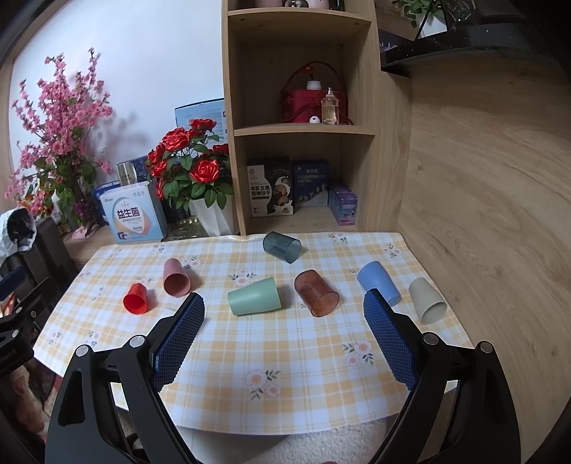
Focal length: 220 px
Operator: Judge whether the point at column 279, row 186 lies more than 410 millimetres away from the camera.
Robot: Yep
Operator: The beige cup at column 427, row 301 and the blue cup at column 377, row 282: which is further from the camera?
Robot: The blue cup
Operator: Given the point at column 141, row 134 and the point at column 468, row 230, return the one farther from the camera.
Robot: The point at column 141, row 134
Operator: How far is the green cup at column 254, row 296 from me, looking through this camera?
Robot: 450 millimetres
